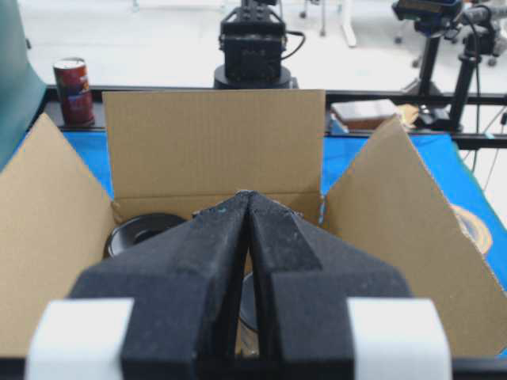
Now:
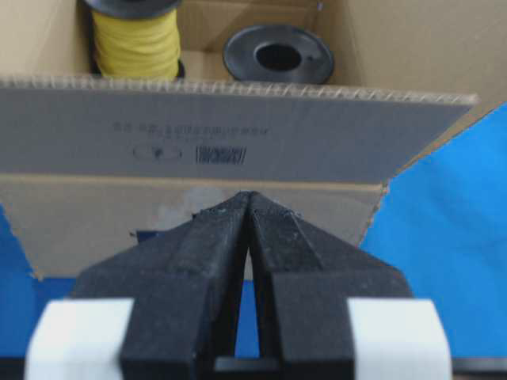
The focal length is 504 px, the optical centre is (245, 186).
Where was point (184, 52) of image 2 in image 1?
hidden
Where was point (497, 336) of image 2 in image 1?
out of view
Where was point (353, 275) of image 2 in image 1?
on the gripper
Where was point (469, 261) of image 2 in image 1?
out of view
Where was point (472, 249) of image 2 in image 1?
out of view
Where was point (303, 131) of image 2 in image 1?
out of view
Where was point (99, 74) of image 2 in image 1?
hidden
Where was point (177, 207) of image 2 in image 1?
out of view
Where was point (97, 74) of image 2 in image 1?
hidden
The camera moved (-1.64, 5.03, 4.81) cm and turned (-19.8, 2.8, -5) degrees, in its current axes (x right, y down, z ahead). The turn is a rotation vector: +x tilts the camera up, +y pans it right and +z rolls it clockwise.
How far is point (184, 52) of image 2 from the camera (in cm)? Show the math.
Same point in image 1: hidden, so can't triangulate
Depth ≈ 47.7 cm
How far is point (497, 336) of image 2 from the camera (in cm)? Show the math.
Same point in image 1: out of view, so can't triangulate
Depth ≈ 32.0 cm
